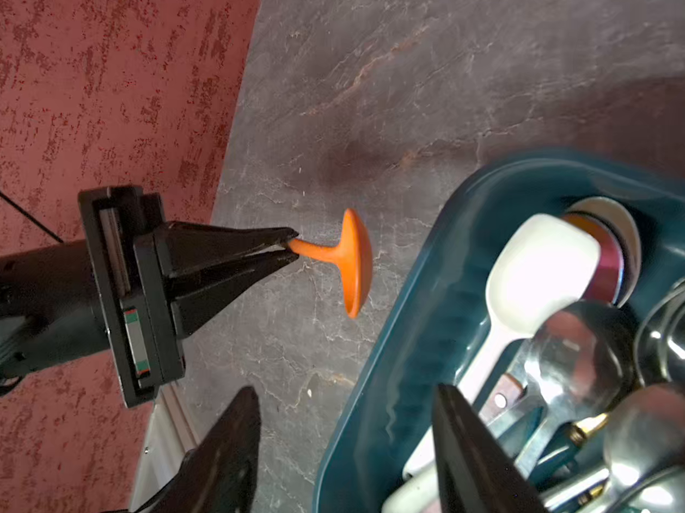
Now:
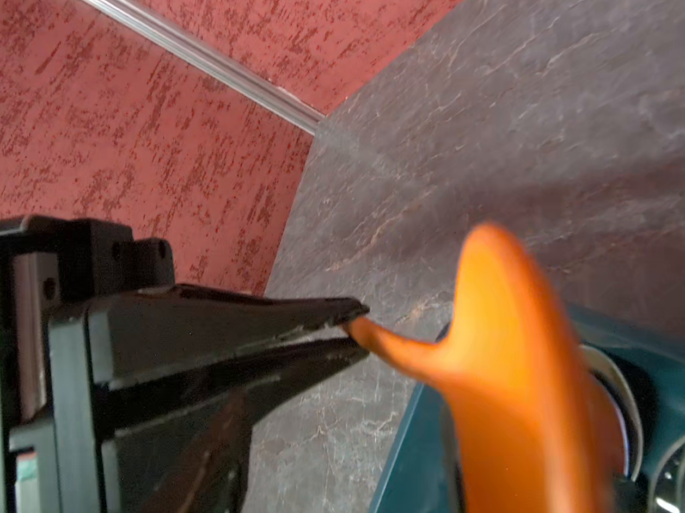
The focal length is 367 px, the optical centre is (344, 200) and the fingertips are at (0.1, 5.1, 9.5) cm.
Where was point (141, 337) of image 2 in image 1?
[182, 252]
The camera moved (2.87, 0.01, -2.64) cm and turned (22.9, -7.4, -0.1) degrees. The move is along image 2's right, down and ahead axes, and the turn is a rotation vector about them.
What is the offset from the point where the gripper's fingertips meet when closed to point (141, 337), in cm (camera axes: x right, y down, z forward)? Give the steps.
In image 1: (182, 252)
Lens distortion: small
Corrected for the turn = (182, 252) rotated by (-22.9, 7.4, 0.1) degrees = (217, 413)
Shift in x = 217 - 141 = 76 px
Pixels from centre = 217 - 344 = -127 px
Depth = (focal length · move right - pixels from centre · move ahead) / shift = (367 · 2.87 - (-127) · (-2.64)) / 76 = (1053.29 - 335.28) / 76 = 718.01 / 76 = 9.4 cm
Right of the camera ≈ -5.2 cm
Down from the camera ≈ 3.3 cm
Offset = (right, down, depth) - fingertips = (-5.2, 3.3, 9.4) - (0.1, 5.1, 9.5) = (-5.3, -1.8, -0.1) cm
Is that point where the fingertips would close? no
